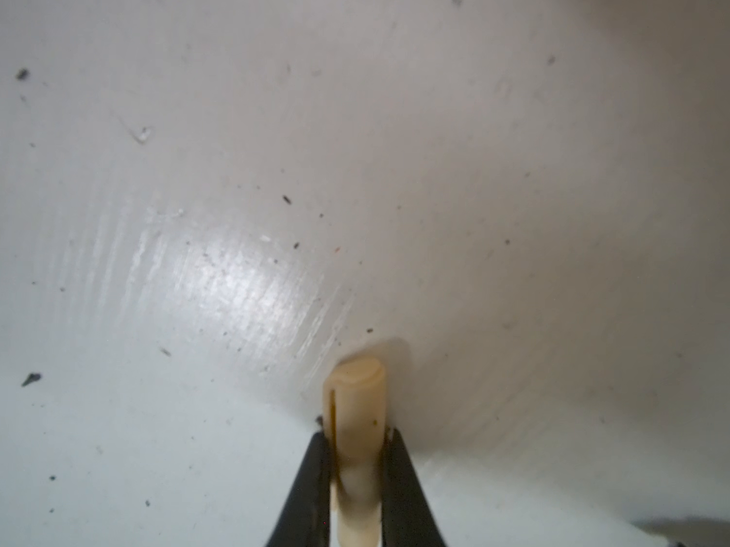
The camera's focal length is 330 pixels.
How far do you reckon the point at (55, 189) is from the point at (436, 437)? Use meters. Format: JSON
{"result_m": 0.115}
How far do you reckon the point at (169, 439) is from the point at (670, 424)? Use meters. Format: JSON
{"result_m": 0.143}
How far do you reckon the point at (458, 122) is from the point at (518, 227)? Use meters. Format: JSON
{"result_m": 0.026}
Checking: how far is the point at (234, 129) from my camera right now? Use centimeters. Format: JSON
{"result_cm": 6.8}
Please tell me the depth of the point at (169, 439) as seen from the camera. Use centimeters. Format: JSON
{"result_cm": 10.0}
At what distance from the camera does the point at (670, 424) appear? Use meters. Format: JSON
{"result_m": 0.092}
